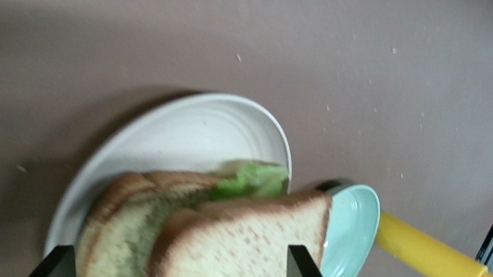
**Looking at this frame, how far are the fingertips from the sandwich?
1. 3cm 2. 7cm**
1. 3cm

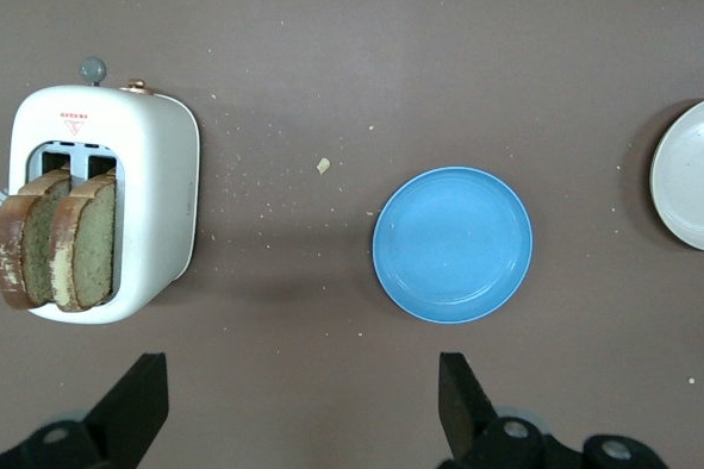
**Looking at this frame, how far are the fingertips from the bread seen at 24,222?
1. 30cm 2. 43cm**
1. 30cm

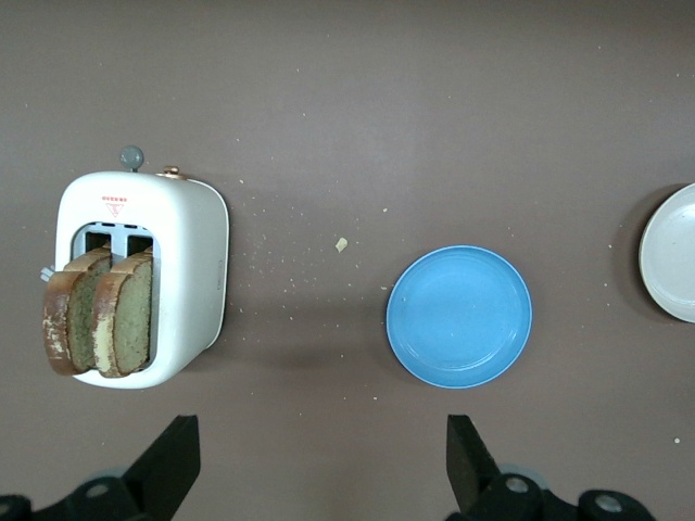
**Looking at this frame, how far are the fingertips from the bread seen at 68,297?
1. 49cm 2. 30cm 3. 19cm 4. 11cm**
2. 30cm

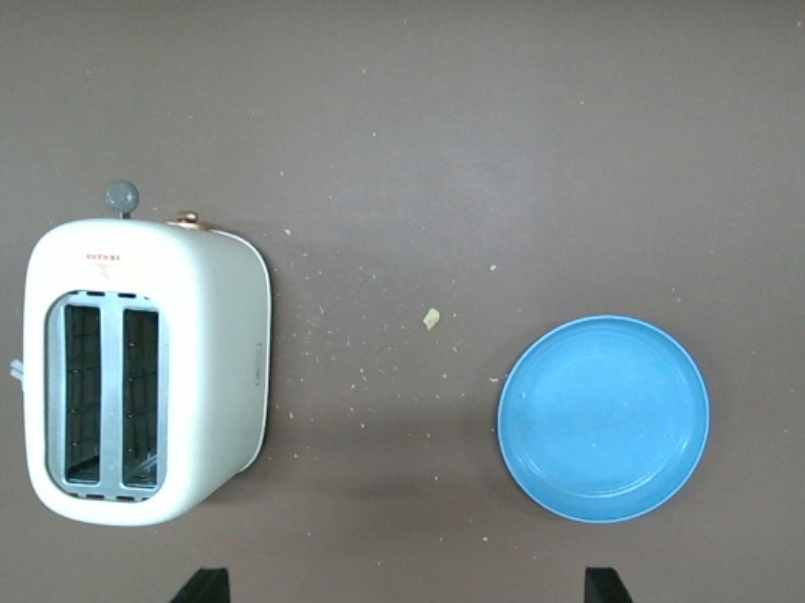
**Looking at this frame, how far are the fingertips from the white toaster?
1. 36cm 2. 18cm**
1. 36cm

